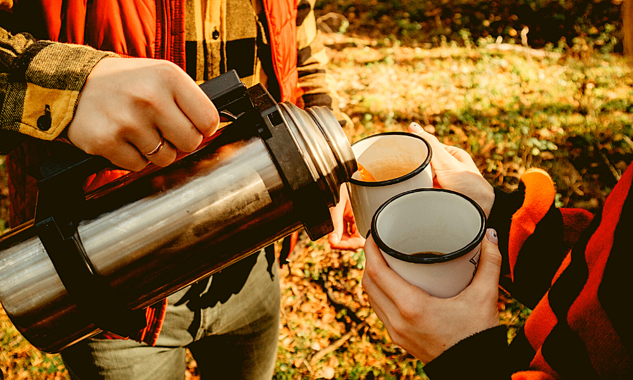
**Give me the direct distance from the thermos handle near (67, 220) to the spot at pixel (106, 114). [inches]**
about 2.9 in

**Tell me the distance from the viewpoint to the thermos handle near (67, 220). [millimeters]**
about 302 mm

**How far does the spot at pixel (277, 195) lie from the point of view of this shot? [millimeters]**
about 320 mm

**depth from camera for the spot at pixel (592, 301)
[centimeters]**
about 28.3 cm

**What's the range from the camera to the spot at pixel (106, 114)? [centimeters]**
about 28.3 cm

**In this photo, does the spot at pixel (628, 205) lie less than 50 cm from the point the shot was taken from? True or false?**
true

